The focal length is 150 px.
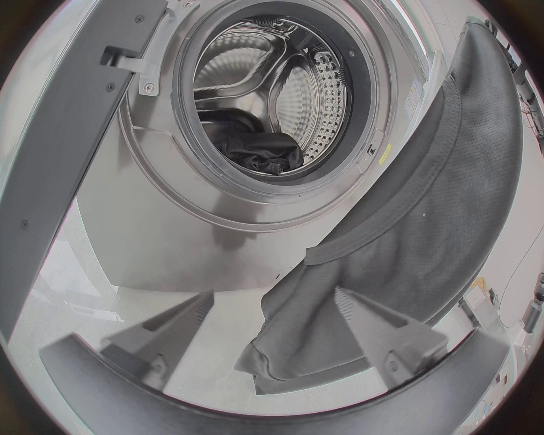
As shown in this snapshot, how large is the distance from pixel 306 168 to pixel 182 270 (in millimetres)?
333

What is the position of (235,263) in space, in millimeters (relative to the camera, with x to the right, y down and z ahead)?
(-76, 99, 298)

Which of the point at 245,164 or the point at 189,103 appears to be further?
the point at 245,164

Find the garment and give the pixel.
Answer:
[419,226]

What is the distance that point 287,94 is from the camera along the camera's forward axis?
1.283ft

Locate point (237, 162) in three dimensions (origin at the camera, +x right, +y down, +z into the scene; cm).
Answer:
(-7.1, -11.5, 29.5)

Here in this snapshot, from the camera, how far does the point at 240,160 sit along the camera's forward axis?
0.968 ft

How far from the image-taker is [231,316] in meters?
0.313

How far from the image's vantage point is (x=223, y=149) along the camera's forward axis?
0.970 feet

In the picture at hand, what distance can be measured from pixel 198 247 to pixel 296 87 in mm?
565

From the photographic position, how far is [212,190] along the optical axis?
0.198m

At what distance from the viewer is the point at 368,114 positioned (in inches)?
8.09

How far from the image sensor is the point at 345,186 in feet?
0.953

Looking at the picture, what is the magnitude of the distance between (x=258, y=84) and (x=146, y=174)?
0.392 m

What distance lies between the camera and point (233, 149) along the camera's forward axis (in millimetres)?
286

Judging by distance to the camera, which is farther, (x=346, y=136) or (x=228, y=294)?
(x=228, y=294)

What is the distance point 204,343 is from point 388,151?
1.937 feet

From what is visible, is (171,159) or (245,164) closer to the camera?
(171,159)
